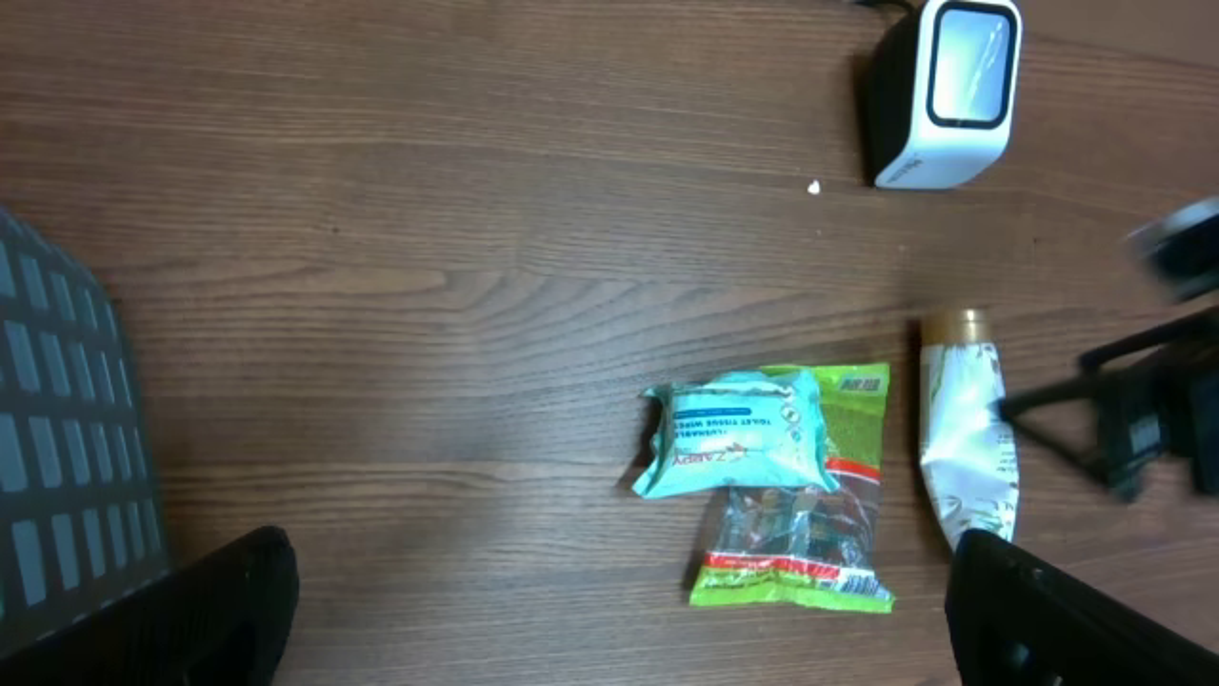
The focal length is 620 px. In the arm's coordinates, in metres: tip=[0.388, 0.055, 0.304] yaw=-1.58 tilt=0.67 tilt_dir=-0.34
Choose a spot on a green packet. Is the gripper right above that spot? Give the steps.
Green packet: at (789, 555)
Going straight down, the gripper lands at: (487, 478)
Gap right in the image ≈ 0.195 m
Gap up in the image ≈ -0.048 m
Image right, in the arm's axes = (cos(yaw), sin(yaw)) = (cos(-1.58), sin(-1.58)) = (-0.009, -1.000)
Image up, in the arm's axes = (-sin(yaw), cos(yaw)) = (1.000, -0.009)
Move = gap right * image right + gap up * image up = 0.195 * (-0.009, -1.000) + (-0.048) * (1.000, -0.009) = (-0.050, -0.195) m
Target = tip + move = (0.388, 0.055) + (-0.050, -0.195) = (0.338, -0.140) m
Distance to move = sqrt((-0.050)^2 + (-0.195)^2) = 0.201 m
Lined up (within 0.02 m)? 0.201 >= 0.02, so no
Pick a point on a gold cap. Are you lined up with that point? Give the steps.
Gold cap: at (959, 324)
Going straight down, the gripper lands at: (487, 478)
Gap right in the image ≈ 0.331 m
Gap up in the image ≈ 0.113 m
Image right, in the arm's axes = (cos(yaw), sin(yaw)) = (cos(-1.58), sin(-1.58)) = (-0.009, -1.000)
Image up, in the arm's axes = (-sin(yaw), cos(yaw)) = (1.000, -0.009)
Move = gap right * image right + gap up * image up = 0.331 * (-0.009, -1.000) + 0.113 * (1.000, -0.009) = (0.110, -0.332) m
Target = tip + move = (0.388, 0.055) + (0.110, -0.332) = (0.498, -0.277) m
Distance to move = sqrt(0.110^2 + (-0.332)^2) = 0.350 m
Lined up (within 0.02 m)? 0.350 >= 0.02, so no
